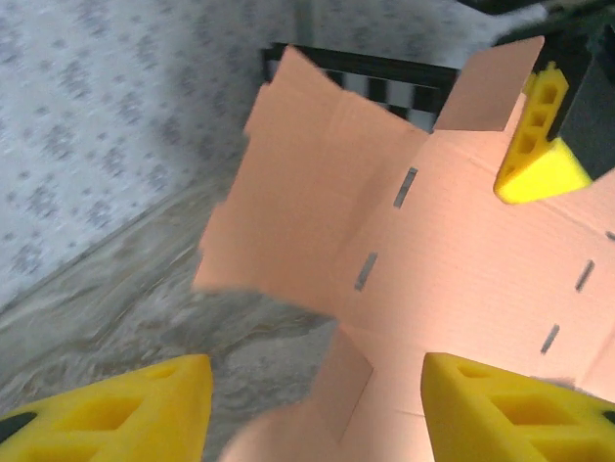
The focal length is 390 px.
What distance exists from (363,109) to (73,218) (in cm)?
56.0

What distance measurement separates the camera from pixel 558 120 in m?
0.171

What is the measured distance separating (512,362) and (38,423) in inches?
9.69

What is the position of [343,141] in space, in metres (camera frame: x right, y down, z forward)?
(0.015, -0.038, 0.165)

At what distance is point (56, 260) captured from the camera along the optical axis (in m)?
0.577

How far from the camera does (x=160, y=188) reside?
0.686 m

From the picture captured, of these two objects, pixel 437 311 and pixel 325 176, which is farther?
pixel 437 311

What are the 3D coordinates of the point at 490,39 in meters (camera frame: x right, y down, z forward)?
(0.310, -0.325, 0.644)

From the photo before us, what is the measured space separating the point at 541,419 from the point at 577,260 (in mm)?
198

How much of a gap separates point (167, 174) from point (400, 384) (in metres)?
0.606

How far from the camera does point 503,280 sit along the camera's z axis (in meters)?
0.214

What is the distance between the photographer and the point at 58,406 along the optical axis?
2.60 inches

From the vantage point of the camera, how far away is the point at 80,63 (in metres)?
0.512

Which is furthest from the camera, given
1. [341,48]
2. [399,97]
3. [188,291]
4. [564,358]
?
[341,48]

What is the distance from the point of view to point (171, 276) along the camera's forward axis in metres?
0.551

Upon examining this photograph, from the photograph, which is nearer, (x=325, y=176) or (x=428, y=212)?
(x=325, y=176)

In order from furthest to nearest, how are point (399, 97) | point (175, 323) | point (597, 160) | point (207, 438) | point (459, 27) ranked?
1. point (459, 27)
2. point (399, 97)
3. point (175, 323)
4. point (207, 438)
5. point (597, 160)

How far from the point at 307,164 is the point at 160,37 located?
1.823 feet

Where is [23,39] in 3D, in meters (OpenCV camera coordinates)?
(-0.339, -0.228, 0.456)

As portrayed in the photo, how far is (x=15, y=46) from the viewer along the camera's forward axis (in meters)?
0.451

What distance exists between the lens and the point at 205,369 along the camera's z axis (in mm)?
91

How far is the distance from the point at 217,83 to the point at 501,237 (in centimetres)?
63.6

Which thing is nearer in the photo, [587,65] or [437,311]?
[587,65]
